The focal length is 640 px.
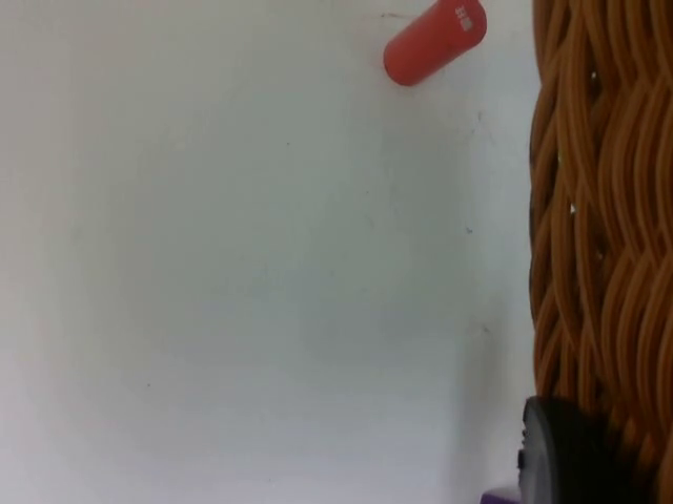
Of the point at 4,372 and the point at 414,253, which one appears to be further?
the point at 414,253

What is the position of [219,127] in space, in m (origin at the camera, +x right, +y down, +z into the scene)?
(-0.063, -0.071, 0.336)

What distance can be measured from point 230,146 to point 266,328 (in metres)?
0.10

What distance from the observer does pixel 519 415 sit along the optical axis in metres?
0.39

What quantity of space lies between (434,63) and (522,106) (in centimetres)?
8.9

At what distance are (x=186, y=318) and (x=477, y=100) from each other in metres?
0.22

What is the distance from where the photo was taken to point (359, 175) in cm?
36.5

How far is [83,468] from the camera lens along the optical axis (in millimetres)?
293

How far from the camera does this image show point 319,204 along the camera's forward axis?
0.35m

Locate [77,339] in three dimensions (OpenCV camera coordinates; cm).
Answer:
(-12.0, 3.5, 29.7)

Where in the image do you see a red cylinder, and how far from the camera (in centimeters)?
(435, 41), 34.3 centimeters

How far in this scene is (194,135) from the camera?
33.0 cm

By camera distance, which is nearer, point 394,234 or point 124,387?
point 124,387

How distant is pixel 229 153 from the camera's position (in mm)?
336

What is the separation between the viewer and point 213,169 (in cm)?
33.2

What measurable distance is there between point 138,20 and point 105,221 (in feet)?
0.34

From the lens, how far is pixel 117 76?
12.51 inches

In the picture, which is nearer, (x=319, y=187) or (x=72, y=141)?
(x=72, y=141)
